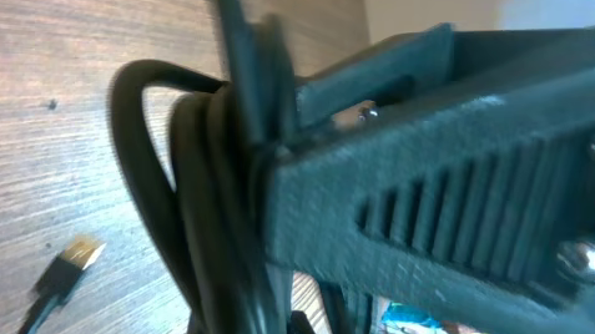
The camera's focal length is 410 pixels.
1. What's the depth of the spot at (527,46) in this frame?
Around 9.8 centimeters.
2. Pick the nearer of the spot at (418,66) and the spot at (106,318).
the spot at (418,66)
3. What is the distance between the camera and the spot at (267,198)?
I'd estimate 6.0 centimeters.
4. What distance separates the spot at (107,253) from the camera?
I'd say 26.9 centimeters.
5. Depth order question: does the spot at (483,282) come after the spot at (104,228) going away from the camera? Return a boolean.
False
6. How far would I have to move to get from the spot at (527,46) to the spot at (107,253) in a straight line?
It comes to 26.6 centimeters.
